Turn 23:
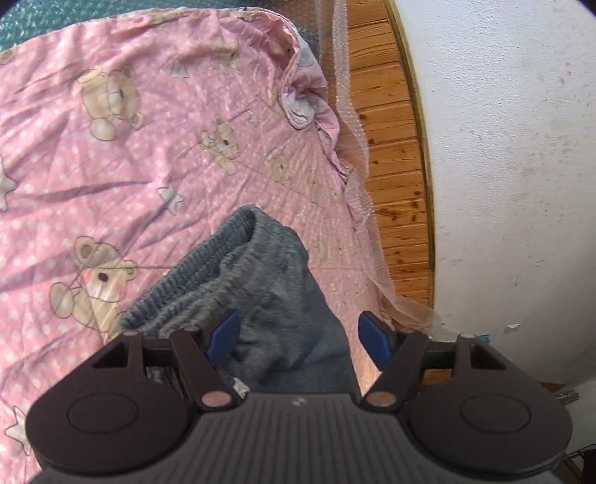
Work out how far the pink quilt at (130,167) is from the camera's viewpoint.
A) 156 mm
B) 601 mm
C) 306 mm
A) 156 mm

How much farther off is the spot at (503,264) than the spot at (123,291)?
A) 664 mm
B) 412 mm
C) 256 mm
A) 664 mm

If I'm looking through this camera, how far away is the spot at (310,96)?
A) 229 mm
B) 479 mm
B) 479 mm

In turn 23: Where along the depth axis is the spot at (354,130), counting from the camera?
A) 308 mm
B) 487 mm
B) 487 mm

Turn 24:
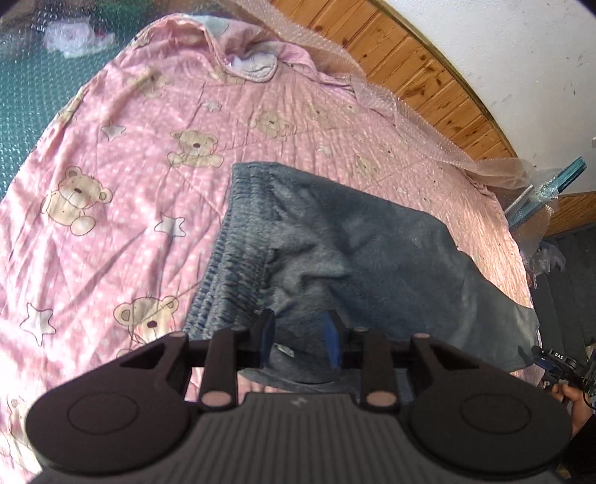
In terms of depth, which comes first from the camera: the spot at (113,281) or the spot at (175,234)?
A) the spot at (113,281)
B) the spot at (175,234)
A) the spot at (113,281)

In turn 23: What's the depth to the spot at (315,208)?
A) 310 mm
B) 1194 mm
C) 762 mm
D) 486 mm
D) 486 mm

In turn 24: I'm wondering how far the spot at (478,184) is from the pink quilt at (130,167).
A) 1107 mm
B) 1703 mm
A) 1107 mm

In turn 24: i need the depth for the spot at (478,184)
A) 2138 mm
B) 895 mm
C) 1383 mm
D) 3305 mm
B) 895 mm

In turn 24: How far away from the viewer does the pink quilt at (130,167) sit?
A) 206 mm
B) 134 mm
A) 206 mm

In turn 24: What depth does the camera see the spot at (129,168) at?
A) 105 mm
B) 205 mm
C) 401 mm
B) 205 mm

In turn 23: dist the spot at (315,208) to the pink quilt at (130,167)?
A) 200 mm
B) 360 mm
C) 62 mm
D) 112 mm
B) 360 mm

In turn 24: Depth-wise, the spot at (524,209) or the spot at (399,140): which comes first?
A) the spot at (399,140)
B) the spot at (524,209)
A) the spot at (399,140)

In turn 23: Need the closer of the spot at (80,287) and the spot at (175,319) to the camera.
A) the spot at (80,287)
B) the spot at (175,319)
A) the spot at (80,287)

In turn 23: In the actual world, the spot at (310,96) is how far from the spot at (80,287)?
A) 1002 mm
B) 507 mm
B) 507 mm

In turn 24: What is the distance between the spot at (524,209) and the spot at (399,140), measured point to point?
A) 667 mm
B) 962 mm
B) 962 mm

